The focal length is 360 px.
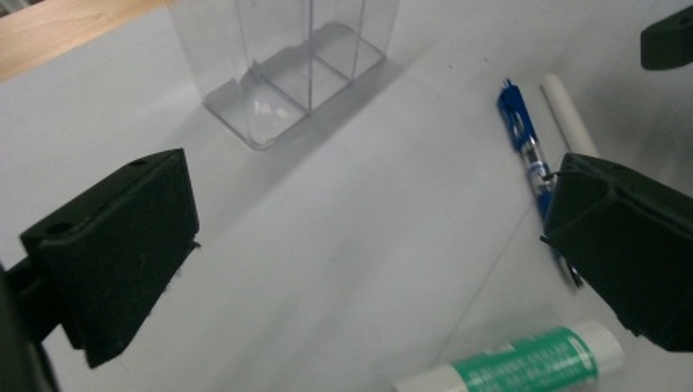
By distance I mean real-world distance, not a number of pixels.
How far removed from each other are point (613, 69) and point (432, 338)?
26.4 centimetres

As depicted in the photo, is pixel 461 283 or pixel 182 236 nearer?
pixel 182 236

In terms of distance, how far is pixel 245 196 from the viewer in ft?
0.642

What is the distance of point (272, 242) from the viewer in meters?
0.184

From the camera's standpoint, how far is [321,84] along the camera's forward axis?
0.218 m

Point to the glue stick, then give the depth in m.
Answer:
[523, 368], 0.140 m

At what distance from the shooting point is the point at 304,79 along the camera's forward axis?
202 millimetres

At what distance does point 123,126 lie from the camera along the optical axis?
0.213 meters

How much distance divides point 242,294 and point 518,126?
0.639ft

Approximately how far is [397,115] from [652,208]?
0.183 metres

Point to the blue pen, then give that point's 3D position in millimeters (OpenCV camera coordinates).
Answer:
[523, 147], at (111, -30, 222)

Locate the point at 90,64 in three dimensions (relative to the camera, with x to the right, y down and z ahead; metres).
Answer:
(-0.173, -0.089, 0.238)

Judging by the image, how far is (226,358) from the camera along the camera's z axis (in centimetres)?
15.5

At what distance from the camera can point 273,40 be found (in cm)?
16.8

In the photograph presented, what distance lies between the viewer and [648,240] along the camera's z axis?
6.3 cm

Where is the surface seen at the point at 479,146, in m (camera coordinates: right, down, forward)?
(0.085, -0.032, 0.227)

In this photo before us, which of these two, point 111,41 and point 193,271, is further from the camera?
point 111,41
